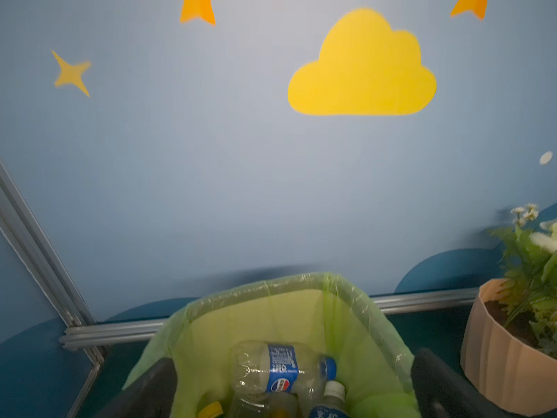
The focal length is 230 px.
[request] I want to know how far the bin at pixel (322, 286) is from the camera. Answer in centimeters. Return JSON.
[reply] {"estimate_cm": 30.9}
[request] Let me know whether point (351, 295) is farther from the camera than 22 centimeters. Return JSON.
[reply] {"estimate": true}
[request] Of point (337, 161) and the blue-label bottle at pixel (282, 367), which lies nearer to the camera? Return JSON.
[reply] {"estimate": "blue-label bottle at pixel (282, 367)"}
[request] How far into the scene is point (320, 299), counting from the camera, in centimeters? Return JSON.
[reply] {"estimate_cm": 31.6}
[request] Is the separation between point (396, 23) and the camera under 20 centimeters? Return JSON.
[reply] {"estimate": false}
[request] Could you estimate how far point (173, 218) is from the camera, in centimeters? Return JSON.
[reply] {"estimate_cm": 44.4}
